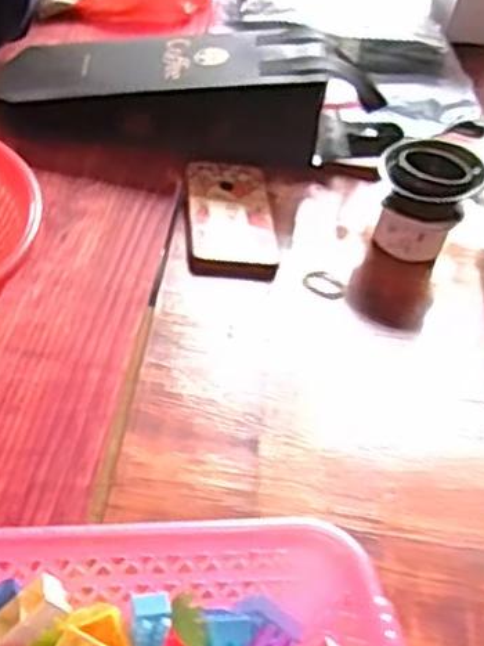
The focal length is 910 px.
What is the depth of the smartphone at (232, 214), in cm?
82.6
